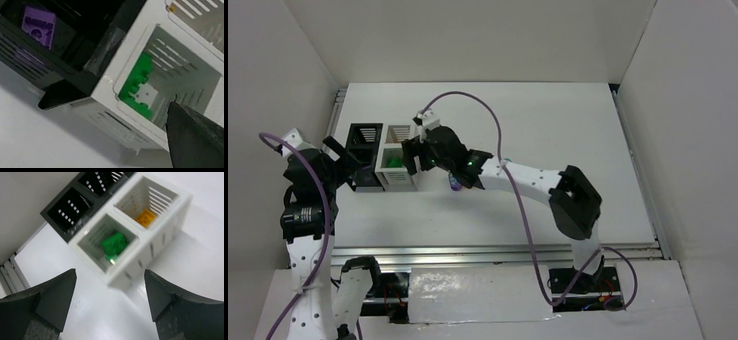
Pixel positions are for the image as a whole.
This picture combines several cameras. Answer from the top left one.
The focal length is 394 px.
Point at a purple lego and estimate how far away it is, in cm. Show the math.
Position in the image: (39, 28)
Edges: (22, 23), (54, 30)
Size in the image = sqrt((54 - 22)^2 + (30 - 23)^2) = 33 px
Real size: about 3.2 cm
Depth = focal length * real size / size in the image = 394 * 3.2 / 33 = 38.2 cm
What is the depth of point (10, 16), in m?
0.393
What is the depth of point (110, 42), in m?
0.306
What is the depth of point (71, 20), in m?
0.399
